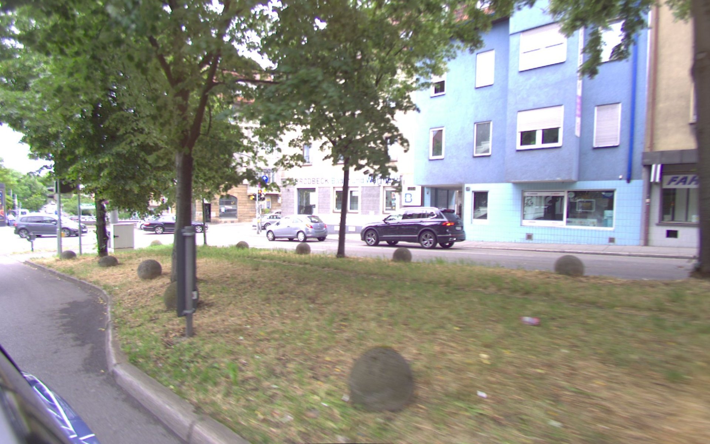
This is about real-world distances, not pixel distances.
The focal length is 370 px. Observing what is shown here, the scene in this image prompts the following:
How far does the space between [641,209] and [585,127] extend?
3.73 meters

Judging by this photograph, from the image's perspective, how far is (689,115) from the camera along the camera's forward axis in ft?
42.8

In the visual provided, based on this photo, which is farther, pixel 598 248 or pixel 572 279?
pixel 598 248

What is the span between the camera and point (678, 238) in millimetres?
13296

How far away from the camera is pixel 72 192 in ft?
45.6

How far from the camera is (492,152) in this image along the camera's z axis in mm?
17580

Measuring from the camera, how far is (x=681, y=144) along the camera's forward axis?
43.2ft

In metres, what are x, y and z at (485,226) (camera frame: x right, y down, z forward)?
(6.60, 0.27, 17.89)

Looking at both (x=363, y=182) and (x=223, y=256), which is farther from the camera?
(x=363, y=182)

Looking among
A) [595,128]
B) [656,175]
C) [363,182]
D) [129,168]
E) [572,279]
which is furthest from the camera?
[363,182]

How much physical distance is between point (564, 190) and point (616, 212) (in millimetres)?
2039

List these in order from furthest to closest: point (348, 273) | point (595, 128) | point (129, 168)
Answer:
point (595, 128), point (129, 168), point (348, 273)

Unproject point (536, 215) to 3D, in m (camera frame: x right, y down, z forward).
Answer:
(8.45, -0.24, 16.64)

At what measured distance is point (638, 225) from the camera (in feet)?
46.0

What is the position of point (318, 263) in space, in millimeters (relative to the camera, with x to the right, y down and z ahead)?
(-749, 1015, 9025)

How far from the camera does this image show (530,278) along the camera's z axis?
6.26 metres

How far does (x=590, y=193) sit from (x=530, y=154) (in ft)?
9.33

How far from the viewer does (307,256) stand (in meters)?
10.6

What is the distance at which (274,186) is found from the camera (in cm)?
1079

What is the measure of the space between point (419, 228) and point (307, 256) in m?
5.60

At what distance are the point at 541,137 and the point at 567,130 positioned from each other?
3385 millimetres

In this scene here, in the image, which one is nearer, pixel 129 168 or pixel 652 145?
pixel 129 168

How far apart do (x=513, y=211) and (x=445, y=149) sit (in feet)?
15.3
